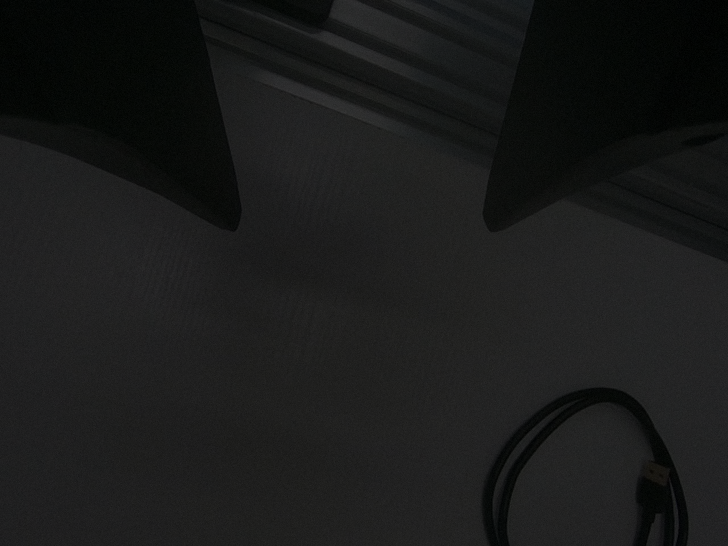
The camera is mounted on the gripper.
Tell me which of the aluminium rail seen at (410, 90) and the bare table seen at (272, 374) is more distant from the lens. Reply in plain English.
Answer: That's the aluminium rail.
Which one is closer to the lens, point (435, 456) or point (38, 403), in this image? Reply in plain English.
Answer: That would be point (38, 403).
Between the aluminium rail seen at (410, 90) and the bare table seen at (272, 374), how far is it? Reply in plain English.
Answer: Looks like 0.205 metres.
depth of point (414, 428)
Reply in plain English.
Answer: It's about 0.275 metres away.
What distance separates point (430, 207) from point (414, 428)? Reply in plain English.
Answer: It comes to 0.141 metres.
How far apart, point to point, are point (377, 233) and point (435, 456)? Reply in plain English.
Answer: They're about 0.144 metres apart.
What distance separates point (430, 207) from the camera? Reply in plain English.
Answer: 0.292 metres or so.
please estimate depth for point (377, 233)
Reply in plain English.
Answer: 0.281 metres, roughly.
